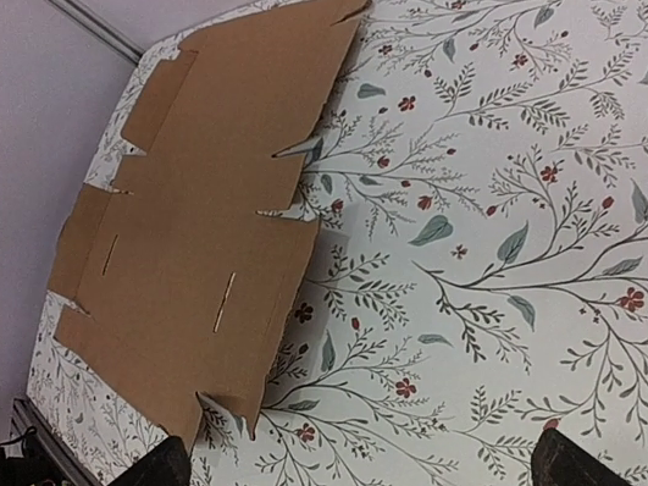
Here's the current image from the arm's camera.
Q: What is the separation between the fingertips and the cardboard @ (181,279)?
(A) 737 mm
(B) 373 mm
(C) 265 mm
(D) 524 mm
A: B
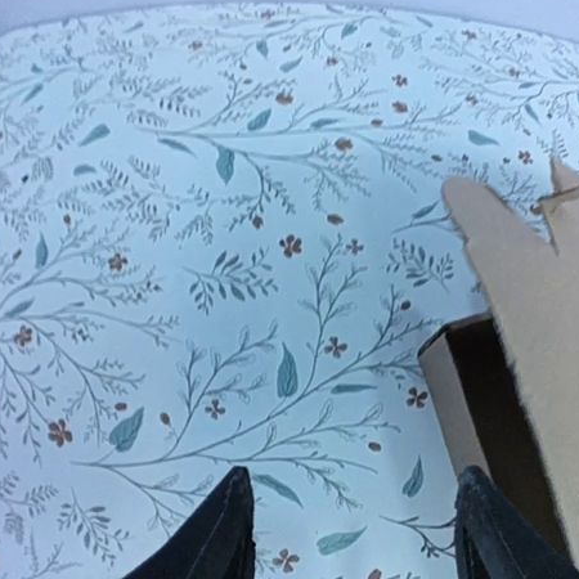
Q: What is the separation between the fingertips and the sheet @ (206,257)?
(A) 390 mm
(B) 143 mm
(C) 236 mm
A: C
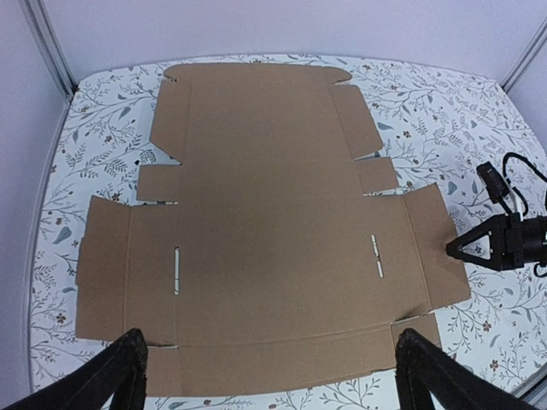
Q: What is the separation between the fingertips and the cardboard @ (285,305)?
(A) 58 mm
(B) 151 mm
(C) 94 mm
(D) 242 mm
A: D
